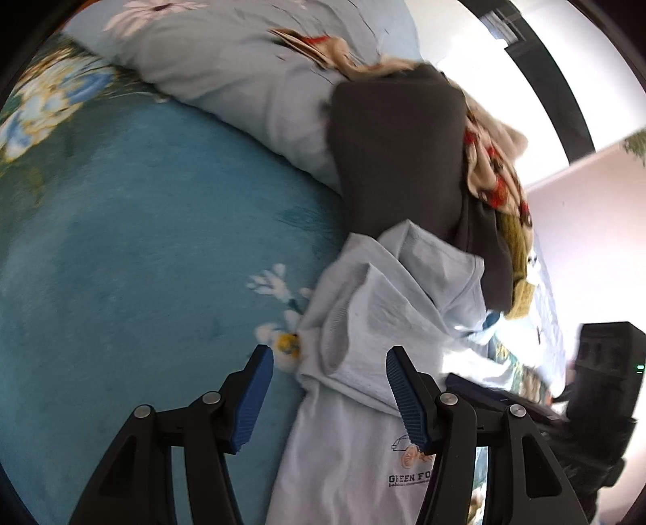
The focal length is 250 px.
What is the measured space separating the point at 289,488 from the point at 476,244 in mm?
283

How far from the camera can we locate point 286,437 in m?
0.151

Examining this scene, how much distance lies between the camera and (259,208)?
0.193 m

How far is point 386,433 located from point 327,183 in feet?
0.775

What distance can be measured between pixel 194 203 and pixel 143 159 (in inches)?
2.62

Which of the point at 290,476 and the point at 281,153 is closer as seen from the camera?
the point at 290,476

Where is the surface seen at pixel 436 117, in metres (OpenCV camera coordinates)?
(0.103, -0.152, 0.175)

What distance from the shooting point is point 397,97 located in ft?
0.540

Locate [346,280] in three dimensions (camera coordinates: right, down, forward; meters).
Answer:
(0.015, -0.001, 0.179)

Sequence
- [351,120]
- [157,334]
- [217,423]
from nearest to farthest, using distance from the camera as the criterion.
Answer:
[217,423], [157,334], [351,120]

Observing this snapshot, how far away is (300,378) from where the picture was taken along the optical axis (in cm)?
15.9

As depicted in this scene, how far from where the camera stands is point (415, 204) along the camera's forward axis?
0.681 ft

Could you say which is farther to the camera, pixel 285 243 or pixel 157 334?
pixel 285 243

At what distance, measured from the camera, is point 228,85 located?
158mm

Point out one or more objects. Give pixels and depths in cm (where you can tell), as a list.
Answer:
- pale blue T-shirt [363, 388]: 17.0 cm
- red-patterned cloth [493, 170]: 22.0 cm
- dark grey garment [400, 158]: 18.7 cm
- teal floral bedspread [141, 250]: 13.1 cm
- grey flowered pillow [242, 73]

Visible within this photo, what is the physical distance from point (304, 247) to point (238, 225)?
5.9 centimetres

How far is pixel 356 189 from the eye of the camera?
7.54 inches

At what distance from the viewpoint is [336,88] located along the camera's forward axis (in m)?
0.167
